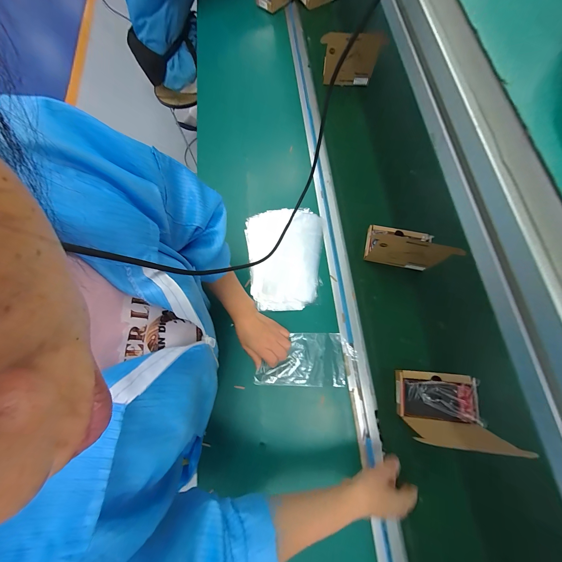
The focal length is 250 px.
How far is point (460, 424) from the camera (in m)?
0.391
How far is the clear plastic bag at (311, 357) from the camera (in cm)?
50.2
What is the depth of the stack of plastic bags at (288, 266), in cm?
56.0
